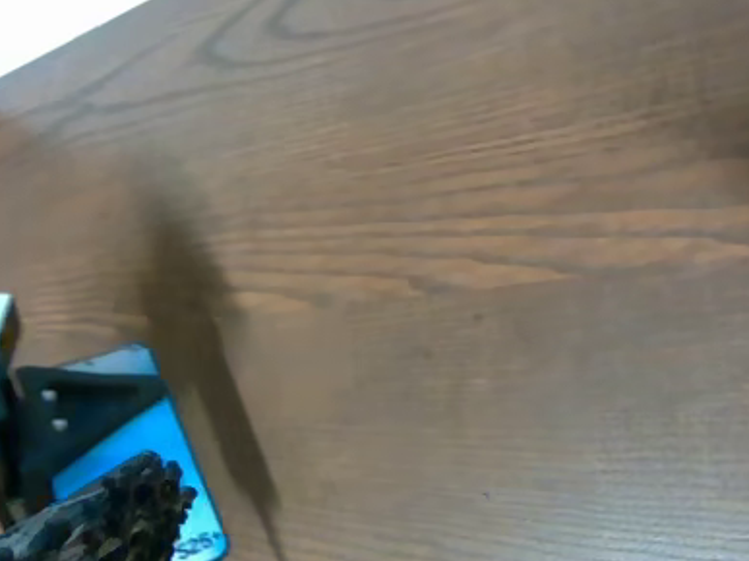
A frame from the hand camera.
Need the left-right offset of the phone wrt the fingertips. Roughly 195 mm left for the phone.
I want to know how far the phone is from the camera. That's 390 mm.
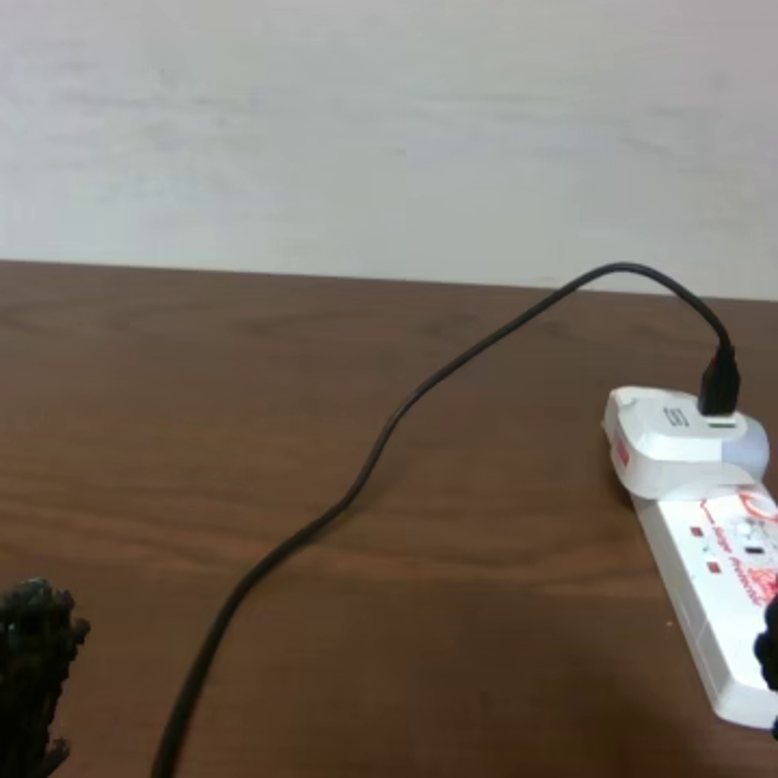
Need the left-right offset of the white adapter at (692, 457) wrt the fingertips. Roughly 135 mm right for the white adapter.
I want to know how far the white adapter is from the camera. That's 327 mm.
